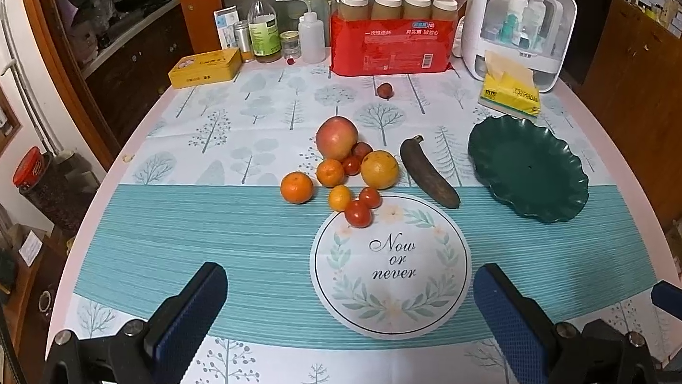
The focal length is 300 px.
Prompt: Nudge the banana a little rightward in the picture: are the big orange located at (296, 187) and the banana then further apart or closer together?
Response: further apart

Prompt: Does moving the green plate located at (528, 169) to the image centre require increasing its x-coordinate?
Response: no

Prompt: Is a rightward sweep from the image centre the one that risks meeting the green plate located at (528, 169)?
Response: yes

